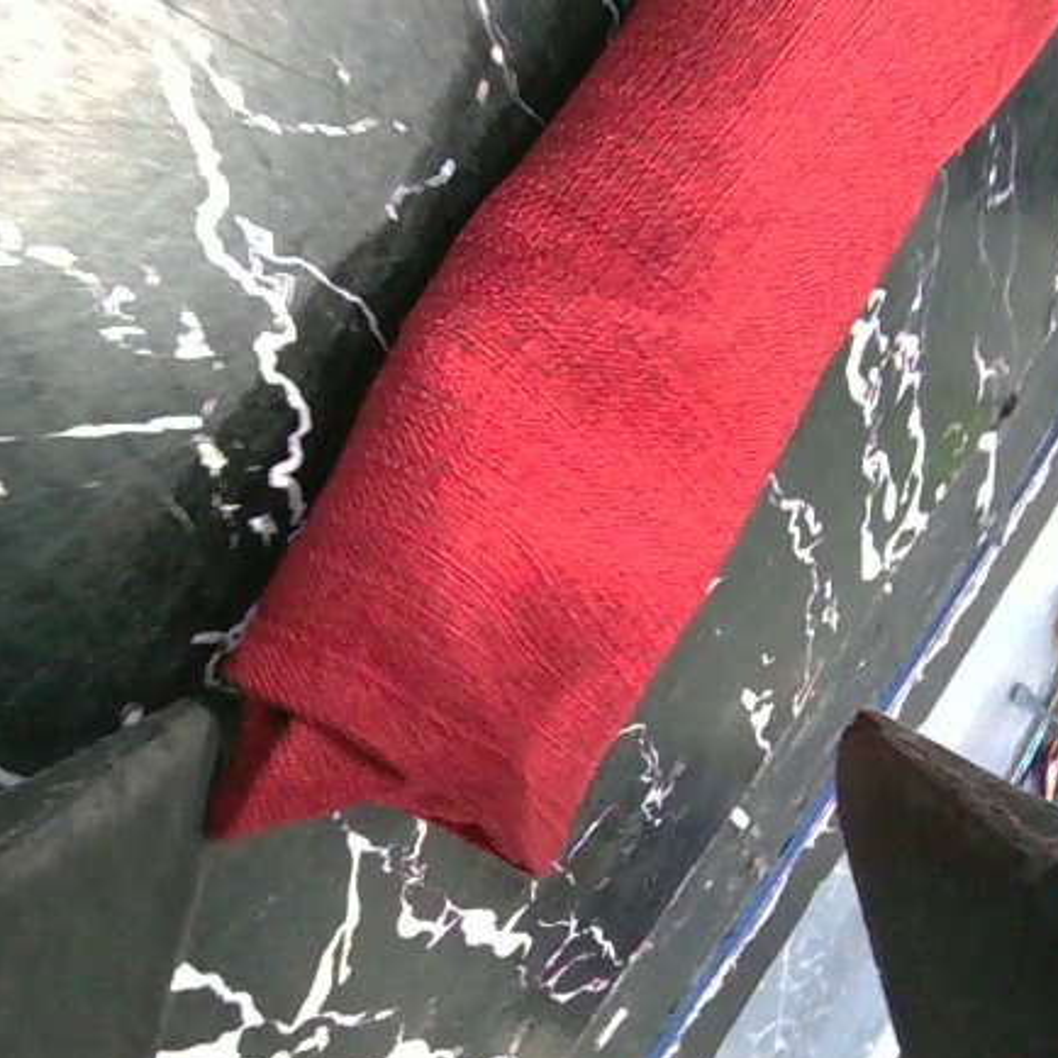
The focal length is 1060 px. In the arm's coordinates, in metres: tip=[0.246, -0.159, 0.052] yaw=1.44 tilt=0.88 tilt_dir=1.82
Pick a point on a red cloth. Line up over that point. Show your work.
Red cloth: at (635, 310)
Going straight down, the gripper lands at: (524, 720)
Offset right in the image ≈ 0.027 m
Offset up in the image ≈ 0.052 m
Image right, in the arm's axes = (cos(yaw), sin(yaw)) = (cos(1.44), sin(1.44)) = (0.130, 0.991)
Image up, in the arm's axes = (-sin(yaw), cos(yaw)) = (-0.991, 0.130)
Move = offset right × image right + offset up × image up = 0.027 × (0.130, 0.991) + 0.052 × (-0.991, 0.130) = (-0.048, 0.034) m
New position = tip + move = (0.246, -0.159) + (-0.048, 0.034) = (0.198, -0.125) m
Length of the move = √((-0.048)² + 0.034²) = 0.059 m
Lined up before the move (within 0.02 m)? 0.059 ≥ 0.02, so no
